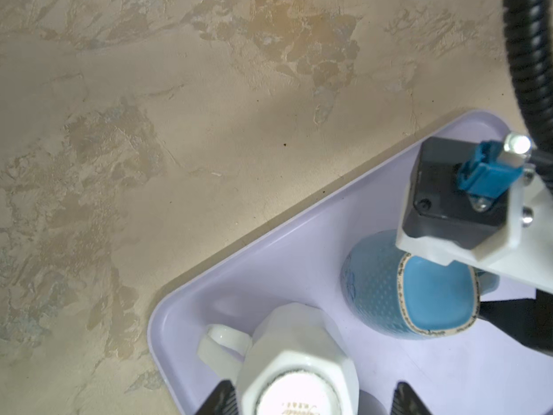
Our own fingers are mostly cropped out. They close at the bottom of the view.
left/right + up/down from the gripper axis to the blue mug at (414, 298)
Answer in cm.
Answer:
5.6 right; 2.5 down
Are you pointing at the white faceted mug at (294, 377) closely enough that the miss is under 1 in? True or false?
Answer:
false
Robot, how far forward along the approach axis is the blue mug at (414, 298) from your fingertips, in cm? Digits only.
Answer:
7.8
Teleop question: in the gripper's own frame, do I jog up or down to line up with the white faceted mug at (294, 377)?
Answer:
down
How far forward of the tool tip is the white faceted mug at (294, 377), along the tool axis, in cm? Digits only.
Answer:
4.2
